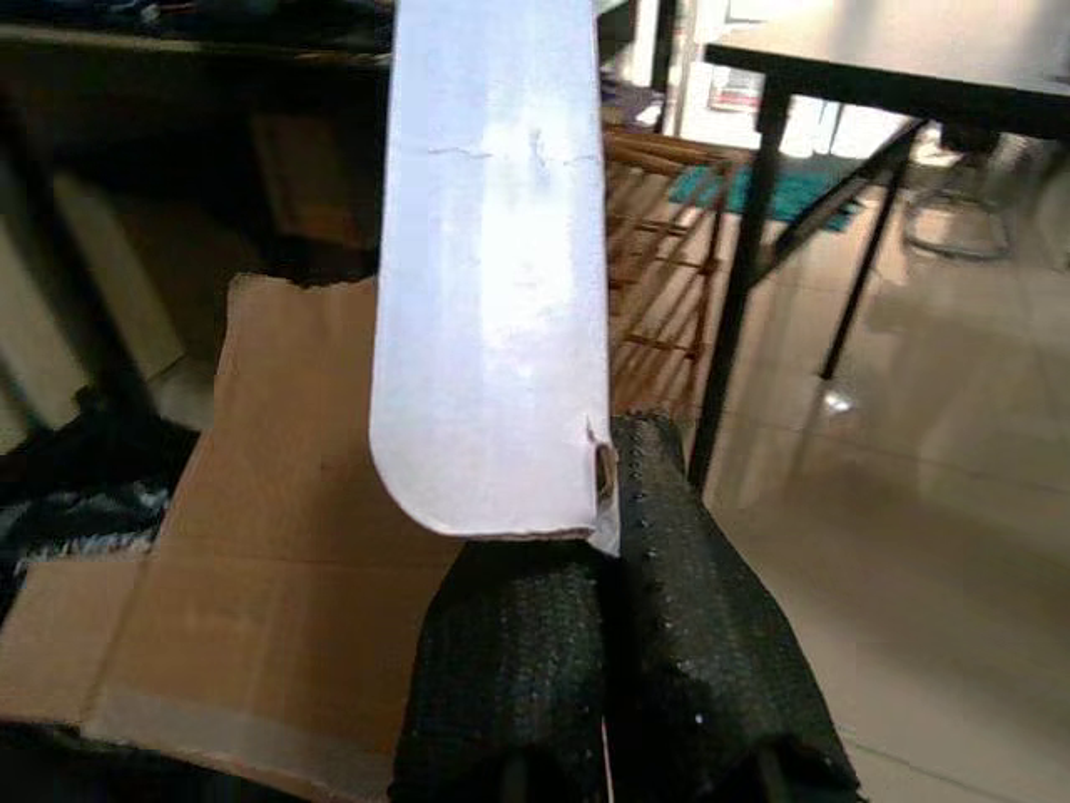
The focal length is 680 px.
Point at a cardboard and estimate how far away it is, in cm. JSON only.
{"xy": [254, 659], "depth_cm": 13.6}
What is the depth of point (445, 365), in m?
0.064
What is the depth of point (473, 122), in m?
0.075
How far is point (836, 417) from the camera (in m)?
1.120
